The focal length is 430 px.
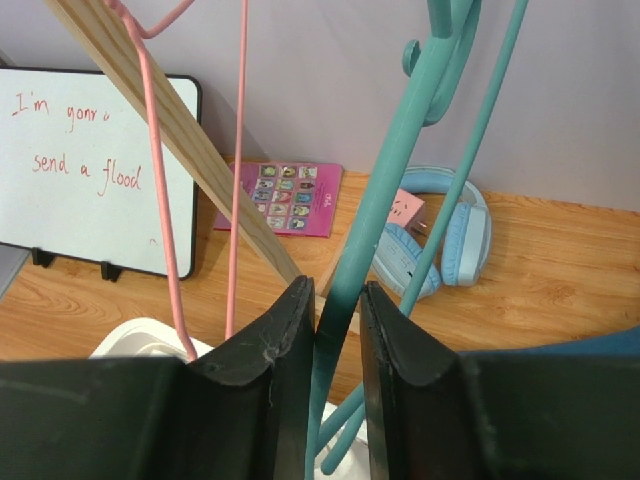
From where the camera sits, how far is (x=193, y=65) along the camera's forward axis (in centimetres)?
60.2

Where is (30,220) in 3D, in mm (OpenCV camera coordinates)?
(-488, -33, 742)

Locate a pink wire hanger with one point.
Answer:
[156,150]

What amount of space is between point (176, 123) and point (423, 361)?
245mm

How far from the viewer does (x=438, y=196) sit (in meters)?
0.64

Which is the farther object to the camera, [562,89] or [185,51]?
[185,51]

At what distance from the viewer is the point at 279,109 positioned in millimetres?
633

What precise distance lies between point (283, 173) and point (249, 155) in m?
0.08

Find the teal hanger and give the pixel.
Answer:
(390, 171)

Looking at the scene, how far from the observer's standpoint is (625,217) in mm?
573

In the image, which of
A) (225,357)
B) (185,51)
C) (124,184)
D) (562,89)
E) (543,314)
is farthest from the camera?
(124,184)

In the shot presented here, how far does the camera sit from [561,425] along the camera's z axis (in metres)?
0.03

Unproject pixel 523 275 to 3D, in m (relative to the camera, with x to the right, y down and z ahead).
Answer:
(0.276, 0.047, 0.570)

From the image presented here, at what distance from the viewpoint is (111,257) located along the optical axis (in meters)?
0.70

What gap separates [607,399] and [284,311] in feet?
0.28

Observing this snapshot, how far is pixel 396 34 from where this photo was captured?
45.6 centimetres

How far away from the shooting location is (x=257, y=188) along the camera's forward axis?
73.6 cm

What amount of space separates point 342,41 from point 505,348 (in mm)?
422

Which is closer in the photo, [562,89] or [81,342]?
[562,89]
